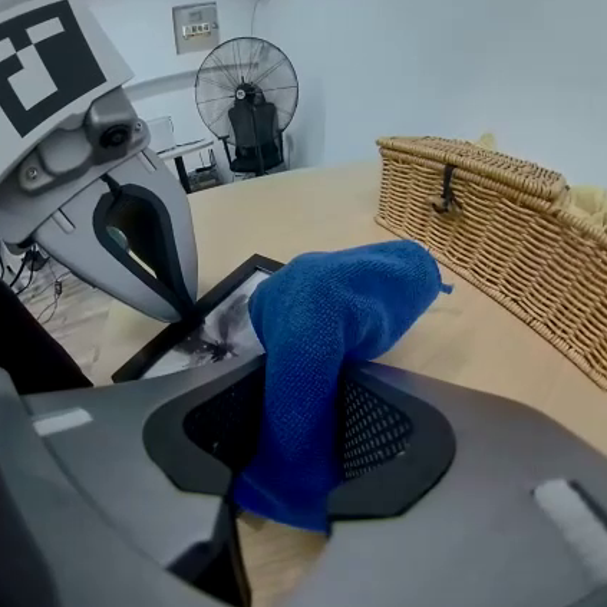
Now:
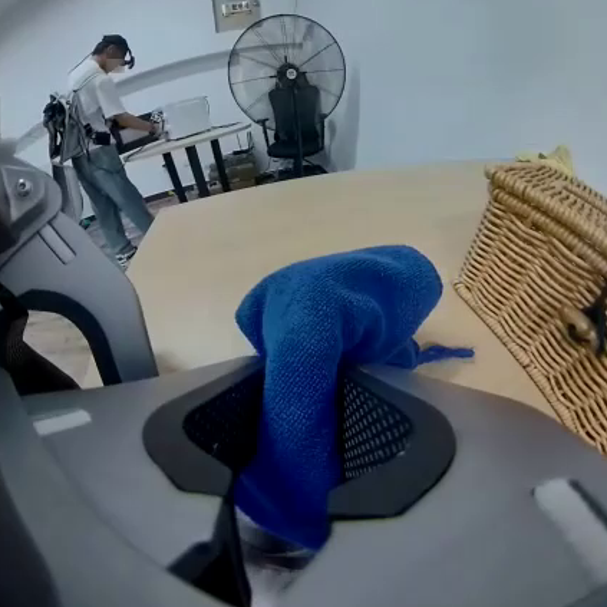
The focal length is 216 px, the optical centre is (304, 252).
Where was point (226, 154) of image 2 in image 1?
[189, 171]
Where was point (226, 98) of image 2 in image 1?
[190, 116]
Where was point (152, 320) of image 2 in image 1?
hidden
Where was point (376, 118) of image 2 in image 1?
[329, 129]
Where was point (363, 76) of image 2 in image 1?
[315, 92]
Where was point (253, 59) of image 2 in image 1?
[211, 80]
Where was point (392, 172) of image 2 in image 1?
[336, 166]
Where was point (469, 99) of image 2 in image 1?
[406, 105]
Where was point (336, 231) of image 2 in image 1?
[293, 201]
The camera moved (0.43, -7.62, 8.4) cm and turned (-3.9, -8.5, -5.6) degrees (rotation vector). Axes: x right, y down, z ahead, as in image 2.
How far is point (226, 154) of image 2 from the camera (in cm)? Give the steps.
Same point in image 1: (189, 171)
Lens distortion: too large to triangulate
Depth ~ 221.0 cm
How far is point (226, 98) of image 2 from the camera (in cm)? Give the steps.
Same point in image 1: (190, 116)
Lens distortion: too large to triangulate
Depth ~ 204.0 cm
